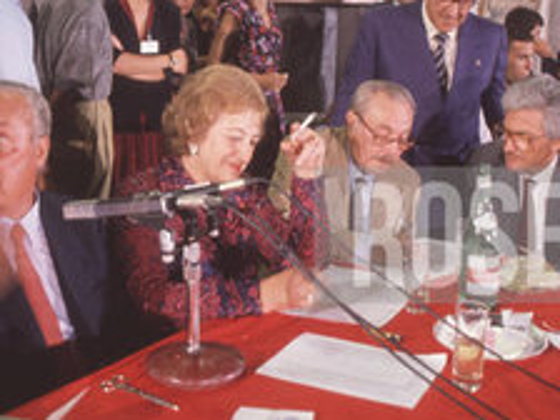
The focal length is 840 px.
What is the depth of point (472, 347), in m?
1.641
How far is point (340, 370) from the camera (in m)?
1.649
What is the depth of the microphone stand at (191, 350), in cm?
159.2
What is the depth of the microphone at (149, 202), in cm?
151.3
